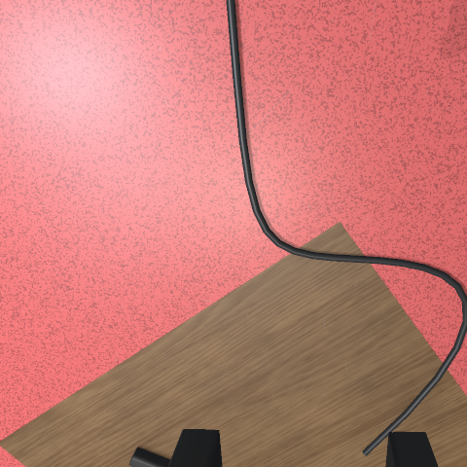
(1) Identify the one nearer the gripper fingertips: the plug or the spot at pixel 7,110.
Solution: The spot at pixel 7,110
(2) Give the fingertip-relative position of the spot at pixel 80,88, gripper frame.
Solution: 16.3 centimetres left, 5.9 centimetres up, 26.6 centimetres forward
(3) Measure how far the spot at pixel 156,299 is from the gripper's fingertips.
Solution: Approx. 31.5 centimetres
